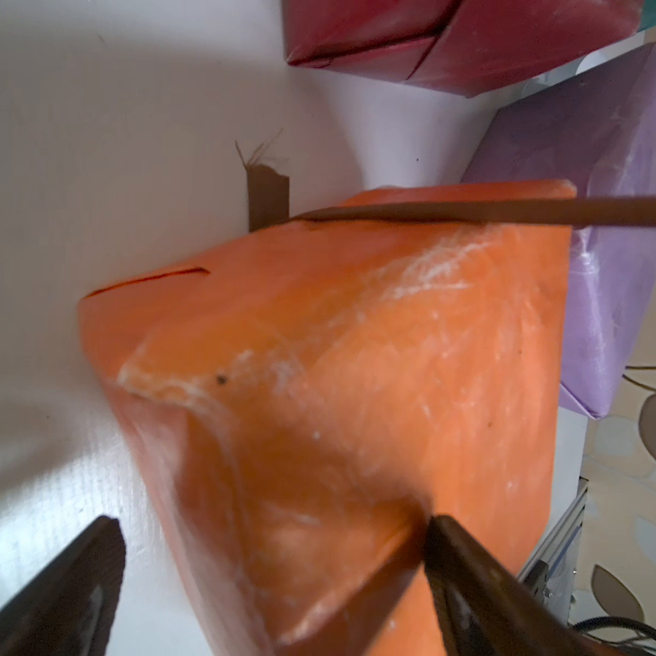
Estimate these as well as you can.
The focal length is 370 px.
For alignment with the lilac box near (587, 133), would you move the gripper left or right? right
How far must you still advance to be level with the lilac box (inches)? 5.6
